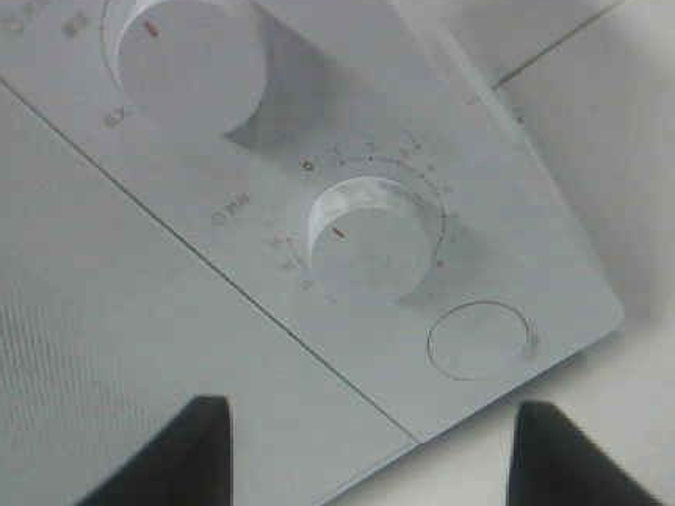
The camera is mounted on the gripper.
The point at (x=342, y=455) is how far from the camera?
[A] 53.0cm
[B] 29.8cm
B
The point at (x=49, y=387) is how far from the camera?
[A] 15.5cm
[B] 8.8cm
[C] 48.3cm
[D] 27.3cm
D
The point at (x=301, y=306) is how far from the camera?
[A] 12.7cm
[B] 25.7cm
B
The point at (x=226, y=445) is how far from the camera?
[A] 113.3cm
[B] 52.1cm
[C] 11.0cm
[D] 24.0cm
C
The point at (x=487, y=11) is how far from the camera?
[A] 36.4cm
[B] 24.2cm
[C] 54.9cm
C
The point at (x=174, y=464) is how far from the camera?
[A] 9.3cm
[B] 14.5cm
A
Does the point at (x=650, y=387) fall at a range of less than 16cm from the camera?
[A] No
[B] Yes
A
